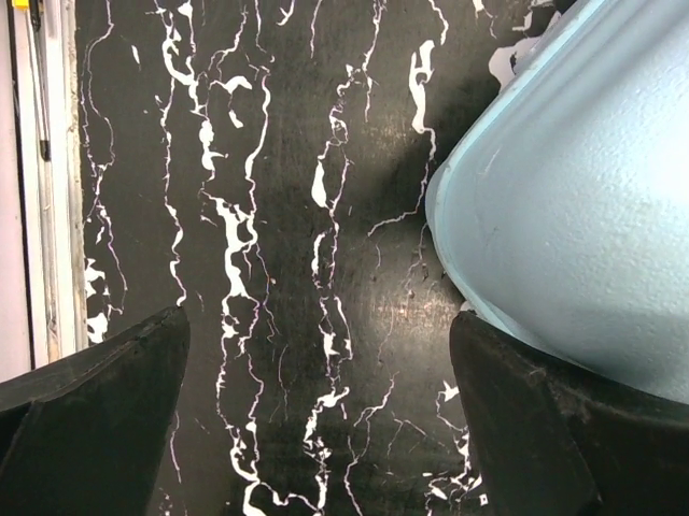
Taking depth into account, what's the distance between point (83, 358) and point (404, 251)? 8.6 inches
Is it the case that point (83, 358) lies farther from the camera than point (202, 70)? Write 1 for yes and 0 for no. 0
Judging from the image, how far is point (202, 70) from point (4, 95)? 6.2 inches
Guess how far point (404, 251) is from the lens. 11.5 inches
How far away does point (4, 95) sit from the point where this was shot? 12.2 inches
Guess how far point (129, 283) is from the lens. 11.5 inches
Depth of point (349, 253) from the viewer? 11.5 inches
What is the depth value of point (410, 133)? 11.0 inches
